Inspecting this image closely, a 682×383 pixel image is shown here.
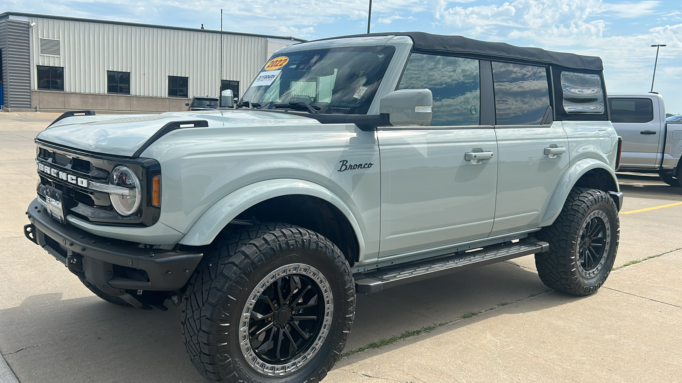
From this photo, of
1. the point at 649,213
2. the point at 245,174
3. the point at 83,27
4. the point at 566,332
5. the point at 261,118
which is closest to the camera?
the point at 245,174

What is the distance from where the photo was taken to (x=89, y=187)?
9.27ft

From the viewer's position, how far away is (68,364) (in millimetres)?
3287

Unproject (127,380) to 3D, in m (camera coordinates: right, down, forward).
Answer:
(-1.18, 1.05, 3.12)

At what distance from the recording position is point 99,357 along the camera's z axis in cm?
339

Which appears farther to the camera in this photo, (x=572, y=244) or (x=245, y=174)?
(x=572, y=244)

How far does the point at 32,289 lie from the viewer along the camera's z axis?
4.48 meters

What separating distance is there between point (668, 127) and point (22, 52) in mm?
32617

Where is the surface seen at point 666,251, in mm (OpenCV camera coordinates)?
(3866, 717, 6672)

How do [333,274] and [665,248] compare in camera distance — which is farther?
[665,248]

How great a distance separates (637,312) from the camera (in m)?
4.57

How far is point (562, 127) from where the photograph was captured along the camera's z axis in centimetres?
480

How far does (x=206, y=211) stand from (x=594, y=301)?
3.63 metres

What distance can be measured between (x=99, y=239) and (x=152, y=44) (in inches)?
1389

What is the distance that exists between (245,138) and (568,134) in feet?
10.1

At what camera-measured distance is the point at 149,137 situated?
8.91ft

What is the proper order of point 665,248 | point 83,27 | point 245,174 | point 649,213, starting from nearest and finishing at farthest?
point 245,174
point 665,248
point 649,213
point 83,27

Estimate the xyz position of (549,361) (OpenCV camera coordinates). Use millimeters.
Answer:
(1326, 1082, 3576)

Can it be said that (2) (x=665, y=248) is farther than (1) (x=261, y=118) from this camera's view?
Yes

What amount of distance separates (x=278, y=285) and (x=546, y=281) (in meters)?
2.91

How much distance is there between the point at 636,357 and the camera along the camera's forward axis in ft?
12.1

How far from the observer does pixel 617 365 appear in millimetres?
3547

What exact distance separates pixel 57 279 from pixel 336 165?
2.95m
